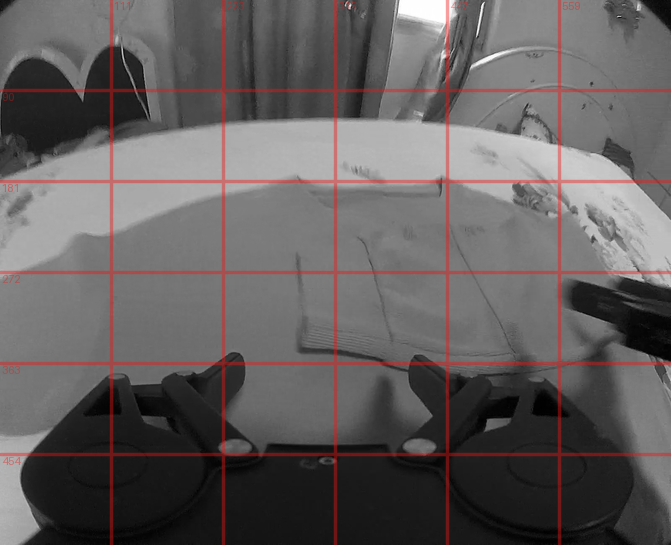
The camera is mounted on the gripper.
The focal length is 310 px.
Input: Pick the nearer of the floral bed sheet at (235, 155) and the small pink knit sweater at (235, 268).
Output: The small pink knit sweater
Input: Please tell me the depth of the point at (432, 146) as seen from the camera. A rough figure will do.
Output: 416 mm
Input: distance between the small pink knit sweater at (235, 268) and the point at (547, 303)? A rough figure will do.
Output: 266 mm
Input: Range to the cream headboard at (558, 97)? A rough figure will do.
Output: 1065 mm
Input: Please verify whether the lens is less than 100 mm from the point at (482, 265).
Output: No
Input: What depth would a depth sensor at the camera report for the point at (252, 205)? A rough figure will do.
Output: 284 mm
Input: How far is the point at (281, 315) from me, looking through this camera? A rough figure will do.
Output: 204 mm
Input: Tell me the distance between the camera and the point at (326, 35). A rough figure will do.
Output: 901 mm
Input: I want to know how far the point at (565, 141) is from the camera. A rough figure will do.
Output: 1255 mm
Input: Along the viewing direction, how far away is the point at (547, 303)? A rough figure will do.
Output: 228 mm
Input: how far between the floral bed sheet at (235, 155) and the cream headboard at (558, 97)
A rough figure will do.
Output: 1696 mm
